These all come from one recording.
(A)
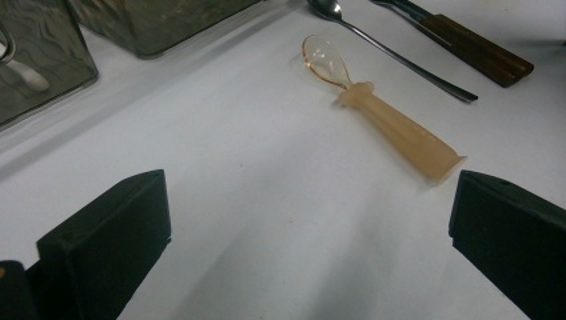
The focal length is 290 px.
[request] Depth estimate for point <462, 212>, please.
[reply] Approximately 79 millimeters
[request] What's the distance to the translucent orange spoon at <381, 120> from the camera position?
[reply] Approximately 174 millimeters
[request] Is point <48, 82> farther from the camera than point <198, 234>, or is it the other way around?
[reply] Point <48, 82>
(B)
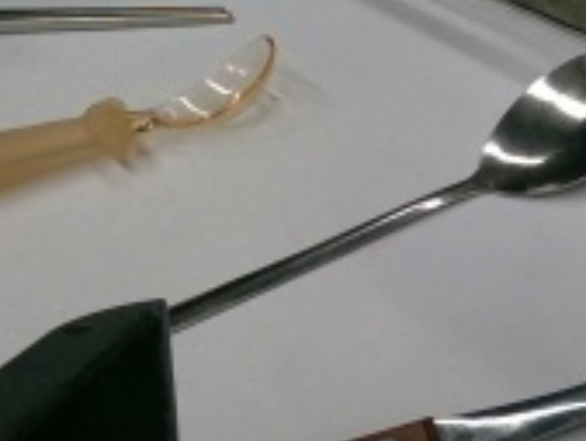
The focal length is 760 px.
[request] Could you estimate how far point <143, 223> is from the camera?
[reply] Approximately 219 millimeters
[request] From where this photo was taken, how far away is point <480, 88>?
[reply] Approximately 225 millimeters
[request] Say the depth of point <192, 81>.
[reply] Approximately 264 millimeters
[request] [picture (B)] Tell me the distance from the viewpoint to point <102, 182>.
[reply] Approximately 237 millimeters
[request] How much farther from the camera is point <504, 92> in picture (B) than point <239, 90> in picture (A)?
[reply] 32 millimeters
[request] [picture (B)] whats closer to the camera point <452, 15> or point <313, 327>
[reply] Point <313, 327>
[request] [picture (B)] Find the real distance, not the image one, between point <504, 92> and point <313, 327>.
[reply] Approximately 97 millimeters
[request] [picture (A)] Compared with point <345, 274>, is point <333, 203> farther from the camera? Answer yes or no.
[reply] Yes
